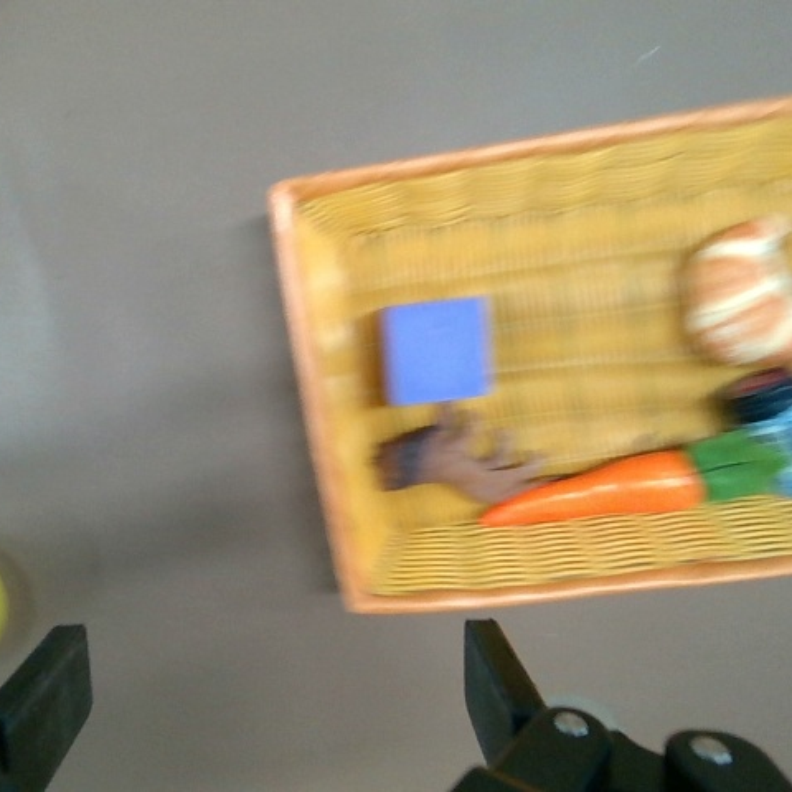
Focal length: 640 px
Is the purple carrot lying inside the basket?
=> There is a carrot in the basket, but it is orange rather than purple.
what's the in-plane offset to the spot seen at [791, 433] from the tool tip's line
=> Right by 31.2 cm; up by 1.0 cm
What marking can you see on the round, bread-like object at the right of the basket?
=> It has pale, cream-coloured stripes across its brownish-orange surface.
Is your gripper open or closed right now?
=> Open, with nothing between the fingers
